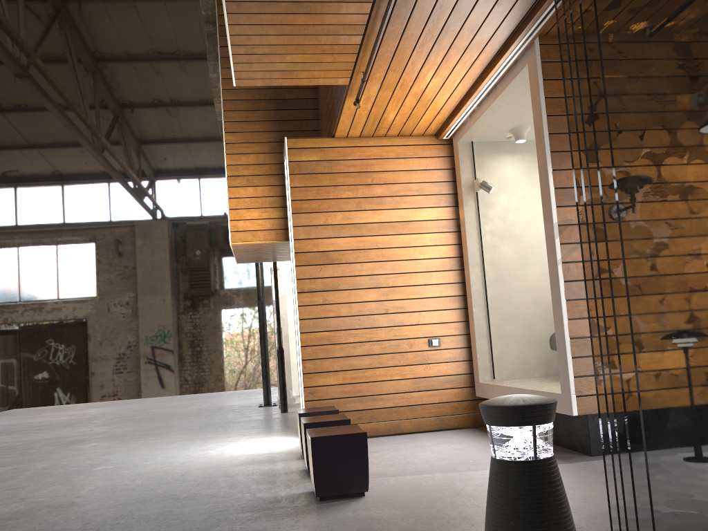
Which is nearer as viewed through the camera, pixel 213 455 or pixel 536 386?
pixel 536 386

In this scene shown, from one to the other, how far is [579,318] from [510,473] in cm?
254

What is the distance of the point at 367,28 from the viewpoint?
4184 mm

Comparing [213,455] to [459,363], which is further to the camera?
[459,363]

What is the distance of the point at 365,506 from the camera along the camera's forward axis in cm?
349

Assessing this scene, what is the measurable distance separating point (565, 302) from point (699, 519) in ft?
8.90

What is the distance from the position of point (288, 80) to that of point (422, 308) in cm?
260

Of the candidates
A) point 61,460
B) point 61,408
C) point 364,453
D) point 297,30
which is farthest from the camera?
point 61,408

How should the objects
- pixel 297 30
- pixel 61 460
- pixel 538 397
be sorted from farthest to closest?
pixel 61 460, pixel 297 30, pixel 538 397

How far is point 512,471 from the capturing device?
80.8 inches

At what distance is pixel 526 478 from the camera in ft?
6.66

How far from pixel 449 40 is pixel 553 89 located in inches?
32.9

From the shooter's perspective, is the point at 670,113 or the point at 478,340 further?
the point at 478,340

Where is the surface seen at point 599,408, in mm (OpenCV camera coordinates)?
(771, 354, 1921)

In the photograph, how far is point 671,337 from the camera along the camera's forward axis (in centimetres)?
173

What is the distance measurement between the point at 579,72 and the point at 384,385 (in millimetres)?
4515

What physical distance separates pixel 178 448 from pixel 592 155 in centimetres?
553

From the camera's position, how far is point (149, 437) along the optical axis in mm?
7501

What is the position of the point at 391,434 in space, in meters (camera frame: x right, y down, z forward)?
(0.38, 1.40, 6.21)

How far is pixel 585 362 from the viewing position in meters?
4.27

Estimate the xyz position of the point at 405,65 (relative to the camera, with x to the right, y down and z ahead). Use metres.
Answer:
(0.41, -1.82, 4.83)

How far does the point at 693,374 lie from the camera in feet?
5.68

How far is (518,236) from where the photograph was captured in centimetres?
628
